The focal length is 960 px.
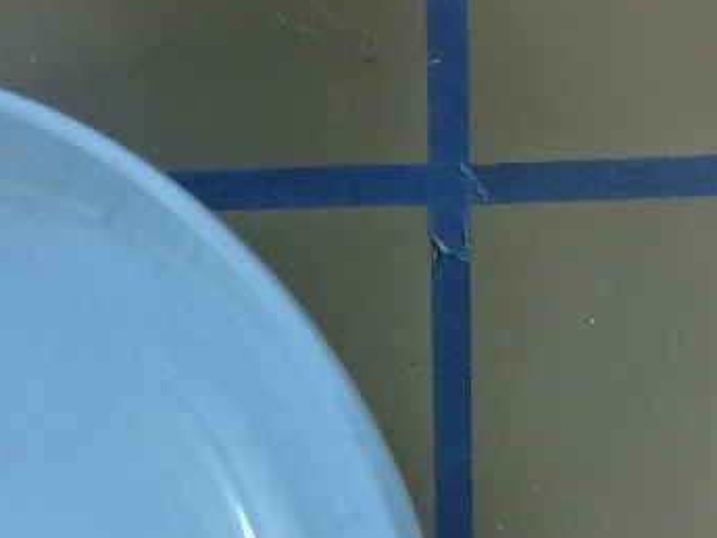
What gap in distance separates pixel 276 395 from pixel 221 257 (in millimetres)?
26

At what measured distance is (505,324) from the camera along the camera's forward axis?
0.24 metres

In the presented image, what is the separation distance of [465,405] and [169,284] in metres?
0.10

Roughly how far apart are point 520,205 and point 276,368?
93 mm

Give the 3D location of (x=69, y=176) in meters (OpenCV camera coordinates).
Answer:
(-0.049, -0.016, 0.165)

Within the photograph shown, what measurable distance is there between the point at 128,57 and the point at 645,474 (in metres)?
0.17

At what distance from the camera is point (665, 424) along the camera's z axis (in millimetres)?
244

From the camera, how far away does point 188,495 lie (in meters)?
0.17

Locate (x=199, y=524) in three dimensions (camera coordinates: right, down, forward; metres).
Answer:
(-0.029, 0.047, 0.174)

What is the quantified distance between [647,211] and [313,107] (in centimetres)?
8.5

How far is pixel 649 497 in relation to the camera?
0.25m

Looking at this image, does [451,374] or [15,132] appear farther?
[451,374]

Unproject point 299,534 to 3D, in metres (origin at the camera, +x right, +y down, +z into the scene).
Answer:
(-0.011, 0.048, 0.171)

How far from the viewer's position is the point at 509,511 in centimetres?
24.7

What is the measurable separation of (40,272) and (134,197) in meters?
0.02

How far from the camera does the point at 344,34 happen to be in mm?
232

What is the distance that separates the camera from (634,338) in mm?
241

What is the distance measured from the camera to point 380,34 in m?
0.23

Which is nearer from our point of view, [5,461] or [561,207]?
[5,461]

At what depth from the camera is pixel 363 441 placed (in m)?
0.17

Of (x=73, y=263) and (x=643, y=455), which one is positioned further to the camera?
(x=643, y=455)
